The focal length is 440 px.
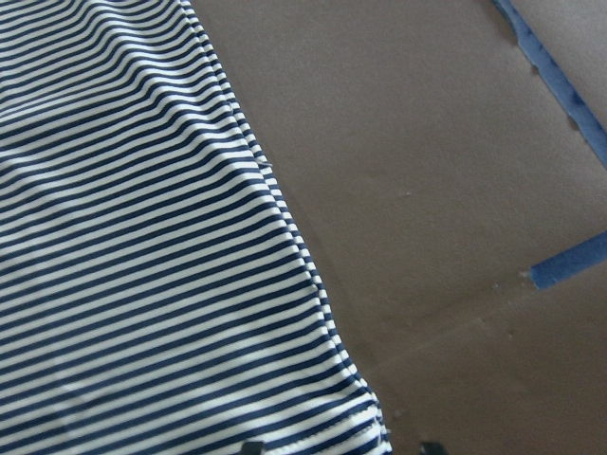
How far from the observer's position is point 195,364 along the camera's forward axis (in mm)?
183

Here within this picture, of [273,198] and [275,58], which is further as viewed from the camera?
[275,58]

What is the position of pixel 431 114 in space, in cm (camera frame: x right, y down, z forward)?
(5.9, -5.3, 20.7)

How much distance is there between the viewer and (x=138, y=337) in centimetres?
18.8

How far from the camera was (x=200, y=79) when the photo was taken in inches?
8.68

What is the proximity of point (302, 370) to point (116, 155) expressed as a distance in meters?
0.14

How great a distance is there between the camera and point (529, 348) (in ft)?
0.57

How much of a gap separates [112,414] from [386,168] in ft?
0.52

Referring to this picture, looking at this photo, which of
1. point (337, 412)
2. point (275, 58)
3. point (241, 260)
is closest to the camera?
point (337, 412)

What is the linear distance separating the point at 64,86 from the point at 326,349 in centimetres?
18.9

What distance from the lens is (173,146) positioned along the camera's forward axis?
21.2 centimetres

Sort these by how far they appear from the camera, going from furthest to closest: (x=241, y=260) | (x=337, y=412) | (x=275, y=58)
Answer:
1. (x=275, y=58)
2. (x=241, y=260)
3. (x=337, y=412)

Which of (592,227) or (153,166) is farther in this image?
(153,166)

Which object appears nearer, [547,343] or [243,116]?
[547,343]

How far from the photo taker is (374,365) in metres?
0.18

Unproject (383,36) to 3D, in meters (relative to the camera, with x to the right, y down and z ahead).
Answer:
(0.040, -0.096, 0.221)

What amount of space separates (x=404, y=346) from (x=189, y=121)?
14.3cm

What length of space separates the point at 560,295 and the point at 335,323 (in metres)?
0.09

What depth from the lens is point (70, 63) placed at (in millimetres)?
233

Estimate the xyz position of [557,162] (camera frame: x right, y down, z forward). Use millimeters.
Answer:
(112, -28, 195)

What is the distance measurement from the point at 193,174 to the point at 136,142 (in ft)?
0.12

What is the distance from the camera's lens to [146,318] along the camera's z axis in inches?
7.50

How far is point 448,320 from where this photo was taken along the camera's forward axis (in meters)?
0.18
